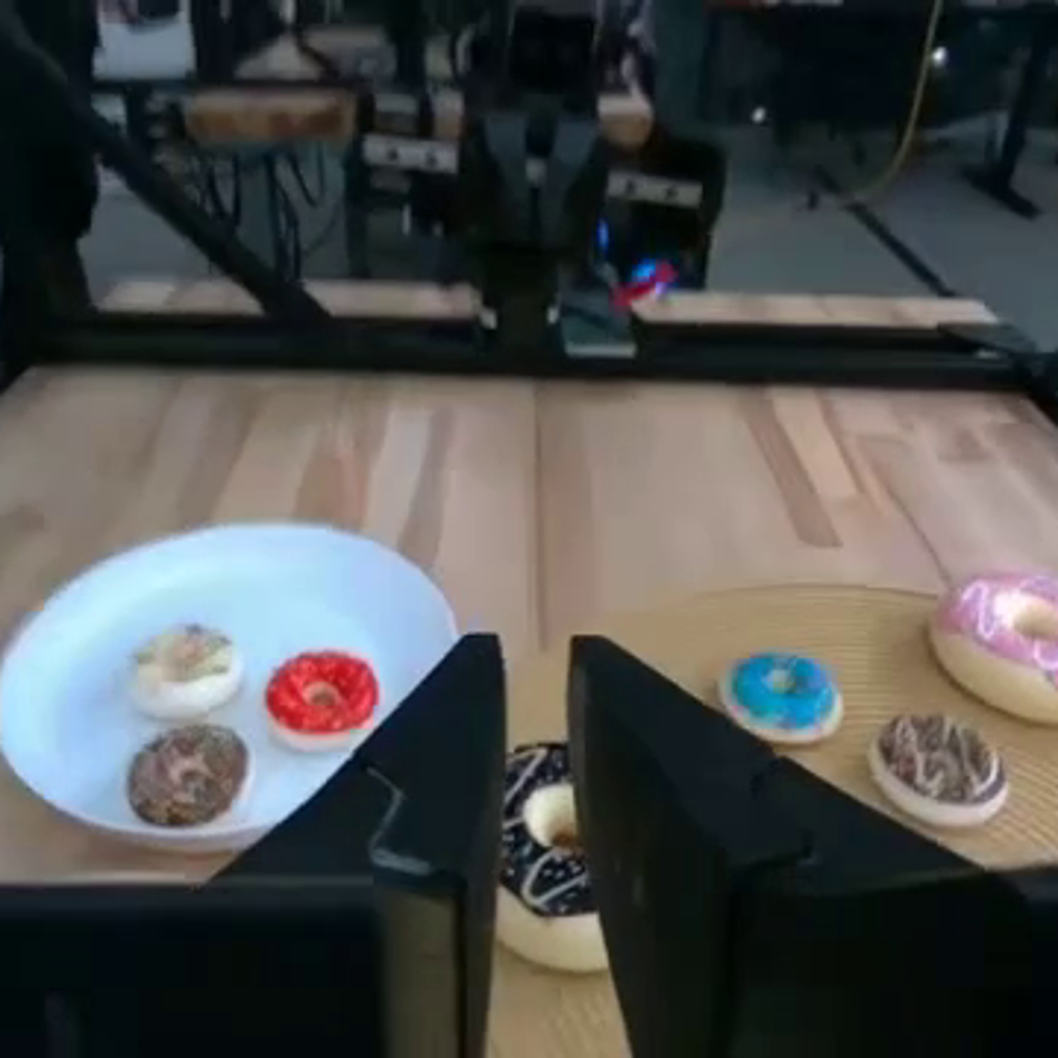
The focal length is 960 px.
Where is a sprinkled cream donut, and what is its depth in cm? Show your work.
Pixel: (548, 930)
Opposite edges: (515, 750), (556, 969)
Size in pixels = √((556 - 515)² + (969 - 750)²) = 223 px
Actual size ≈ 7.7 cm
Depth = focal length × actual size / size in pixels = 960 × 7.7 / 223 = 33.1 cm
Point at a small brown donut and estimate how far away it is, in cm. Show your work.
Pixel: (189, 774)
Opposite edges: (130, 775), (248, 775)
Size in pixels = 248 - 130 = 118 px
Actual size ≈ 4.5 cm
Depth = focal length × actual size / size in pixels = 960 × 4.5 / 118 = 36.6 cm
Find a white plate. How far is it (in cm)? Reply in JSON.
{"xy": [301, 589], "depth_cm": 47.9}
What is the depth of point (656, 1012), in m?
0.08
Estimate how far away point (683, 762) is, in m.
0.07
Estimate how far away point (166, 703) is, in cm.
40.1
